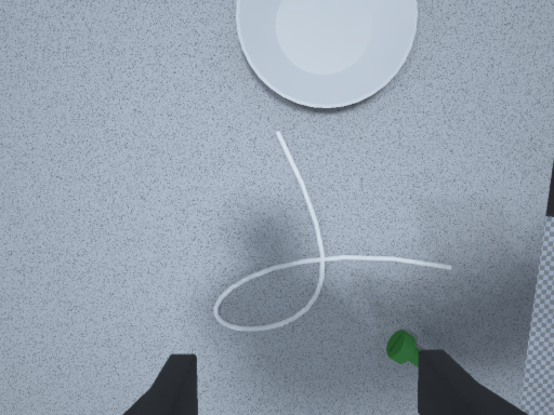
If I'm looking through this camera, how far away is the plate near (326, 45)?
32.7 cm

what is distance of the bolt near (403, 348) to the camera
32.3 cm

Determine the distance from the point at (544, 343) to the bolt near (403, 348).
96.0 cm

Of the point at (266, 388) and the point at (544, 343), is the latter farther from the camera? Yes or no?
yes

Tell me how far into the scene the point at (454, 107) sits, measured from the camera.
33.6 cm

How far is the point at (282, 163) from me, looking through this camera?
33.9 cm

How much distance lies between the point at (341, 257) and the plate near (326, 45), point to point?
20.7 cm

